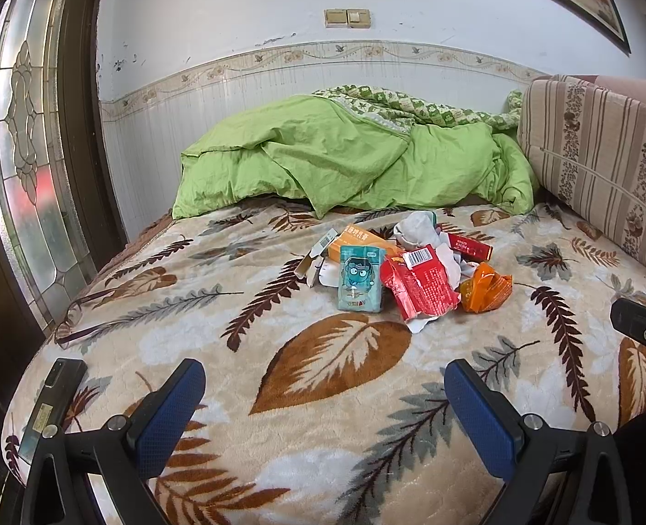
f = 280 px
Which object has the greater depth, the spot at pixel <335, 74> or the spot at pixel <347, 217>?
spot at pixel <335, 74>

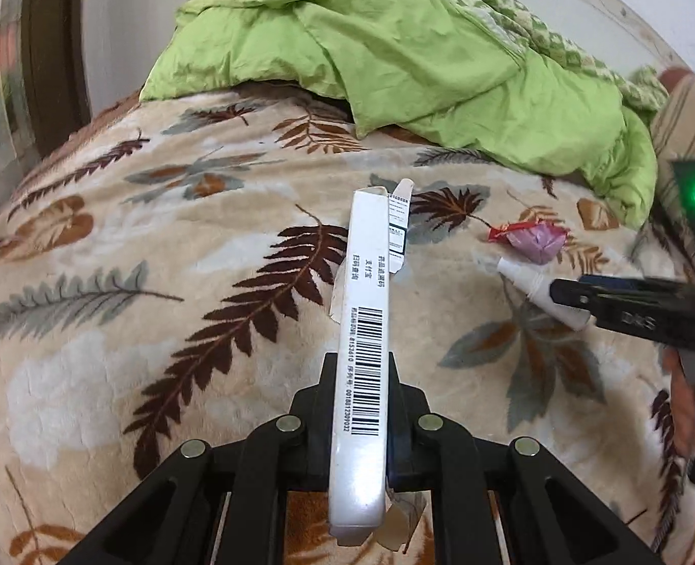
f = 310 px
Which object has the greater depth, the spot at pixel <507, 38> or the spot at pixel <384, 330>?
spot at pixel <507, 38>

